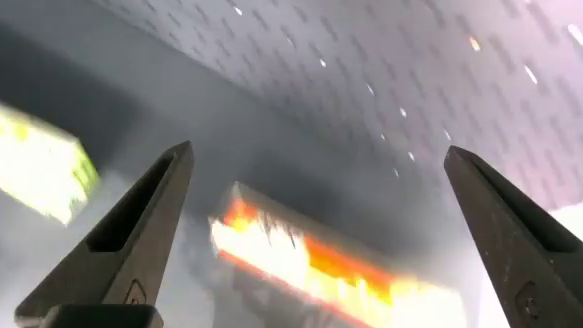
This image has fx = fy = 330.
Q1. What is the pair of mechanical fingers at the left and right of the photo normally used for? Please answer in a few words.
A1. Grasping and holding objects

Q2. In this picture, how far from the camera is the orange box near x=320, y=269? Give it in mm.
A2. 225 mm

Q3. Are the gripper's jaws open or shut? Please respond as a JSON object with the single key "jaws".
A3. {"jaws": "open"}

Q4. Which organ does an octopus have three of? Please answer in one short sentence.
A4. An octopus has three hearts.

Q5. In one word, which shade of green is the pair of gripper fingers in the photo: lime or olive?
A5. Black

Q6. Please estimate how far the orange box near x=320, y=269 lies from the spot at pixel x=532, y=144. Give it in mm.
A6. 190 mm

